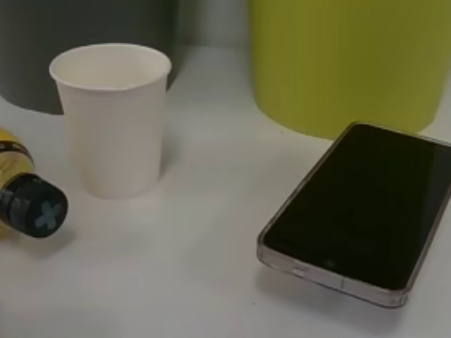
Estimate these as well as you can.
What is the longest dimension of the white paper cup (cm)? No need to be exact. Digits only.
=> 10
Not the length, the width: how wide is the white paper cup (cm)? No need to be exact. Digits only.
=> 6
What's the distance to the white paper cup from the camera position (cm)? No need to be exact. Digits only.
=> 36
